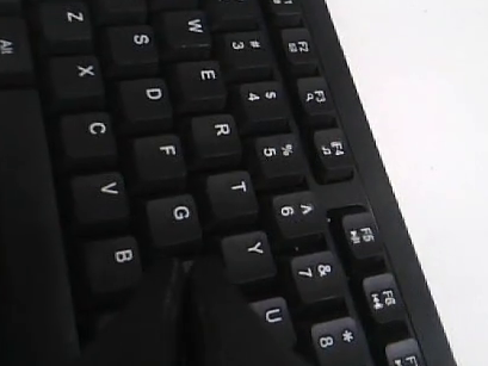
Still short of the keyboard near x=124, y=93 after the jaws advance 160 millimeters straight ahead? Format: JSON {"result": false}
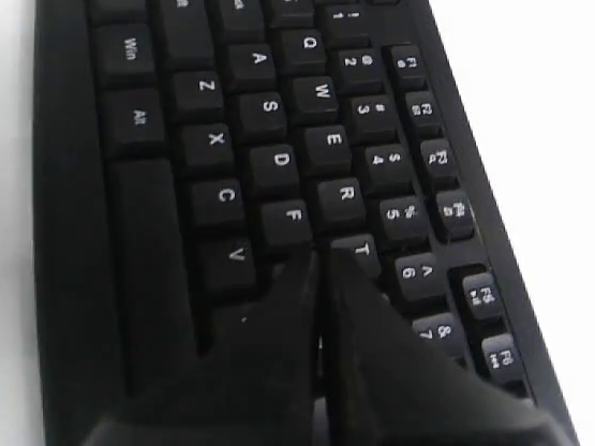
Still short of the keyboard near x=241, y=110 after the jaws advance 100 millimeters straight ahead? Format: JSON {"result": false}
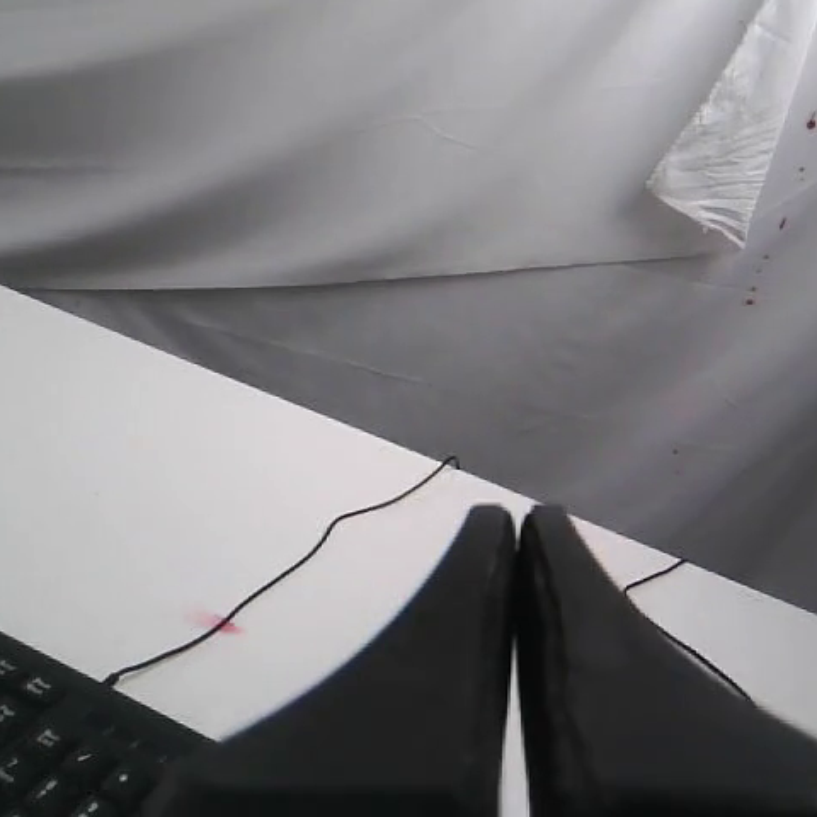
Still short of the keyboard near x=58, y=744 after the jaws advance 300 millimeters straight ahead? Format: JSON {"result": false}
